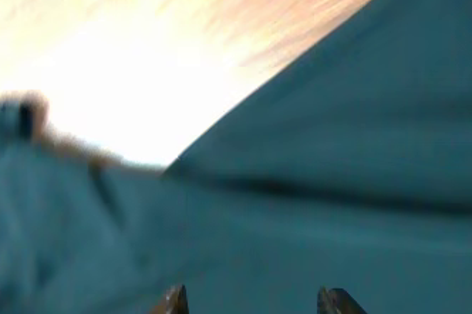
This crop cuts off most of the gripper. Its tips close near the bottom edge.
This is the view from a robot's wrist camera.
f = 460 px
The garment at pixel (462, 171) lies roughly 13.3 centimeters from the fingertips.
